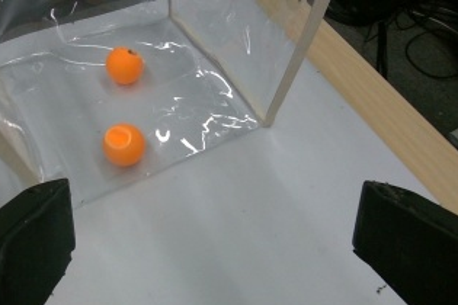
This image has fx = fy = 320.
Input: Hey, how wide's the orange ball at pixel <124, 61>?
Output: Approximately 3.7 centimeters.
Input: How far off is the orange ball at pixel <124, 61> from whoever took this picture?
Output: The camera is 34.0 centimeters from the orange ball at pixel <124, 61>.
